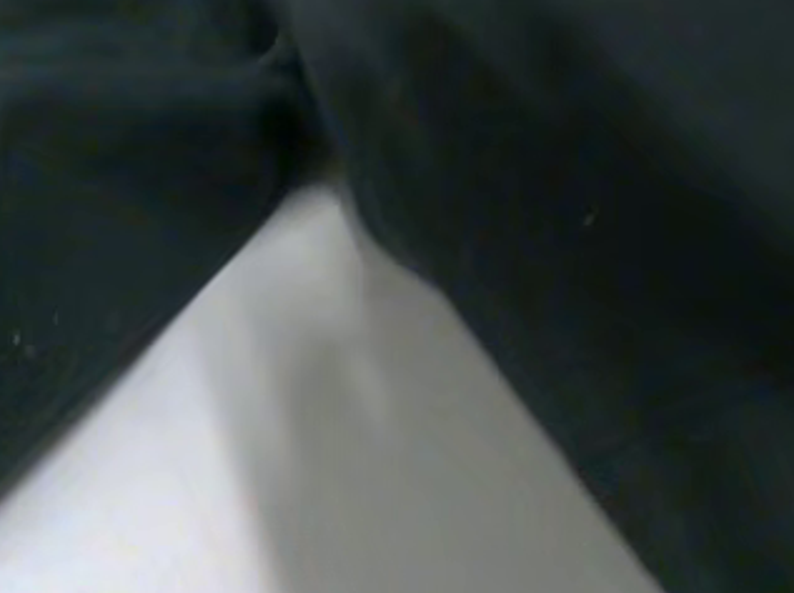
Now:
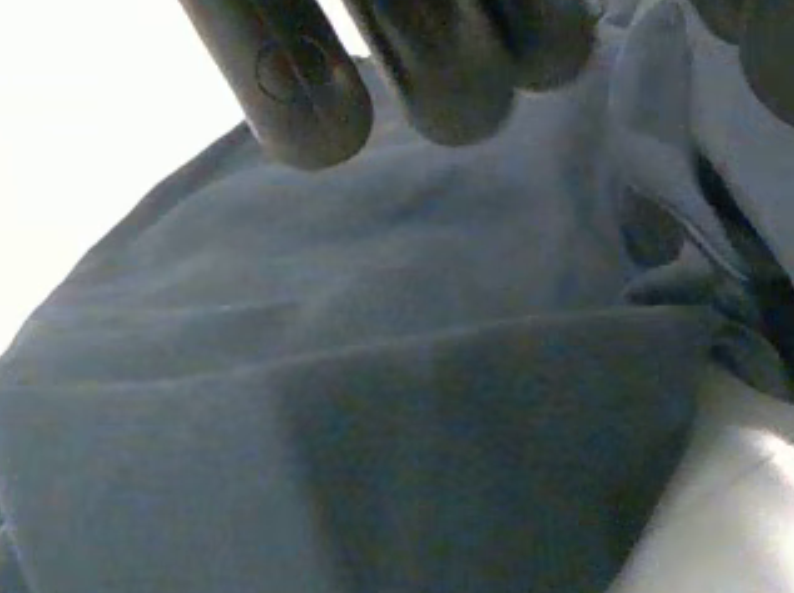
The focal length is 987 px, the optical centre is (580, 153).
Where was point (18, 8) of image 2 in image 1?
out of view
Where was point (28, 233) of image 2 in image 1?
out of view
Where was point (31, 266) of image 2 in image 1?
out of view
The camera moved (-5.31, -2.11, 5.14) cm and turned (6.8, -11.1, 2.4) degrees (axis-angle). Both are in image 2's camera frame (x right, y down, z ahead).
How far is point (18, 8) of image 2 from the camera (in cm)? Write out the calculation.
In image 1: out of view, so can't triangulate
Depth ≈ 62.3 cm
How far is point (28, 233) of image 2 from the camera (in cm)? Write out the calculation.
In image 1: out of view, so can't triangulate
Depth ≈ 55.4 cm
